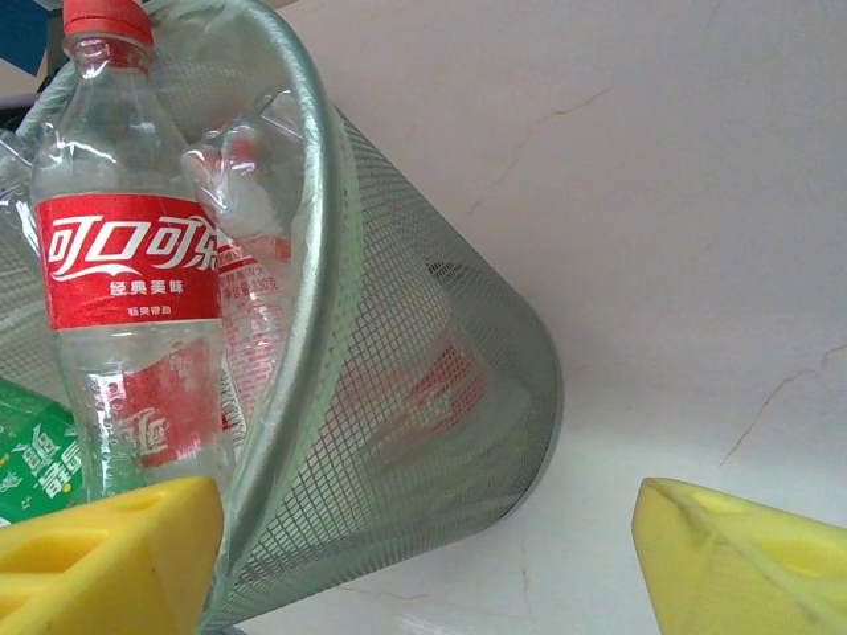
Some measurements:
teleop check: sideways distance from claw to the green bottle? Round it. 16 centimetres to the left
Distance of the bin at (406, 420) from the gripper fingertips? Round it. 9 centimetres
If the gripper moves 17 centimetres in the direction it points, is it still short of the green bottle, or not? nope
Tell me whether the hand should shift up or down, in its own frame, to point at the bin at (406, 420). down
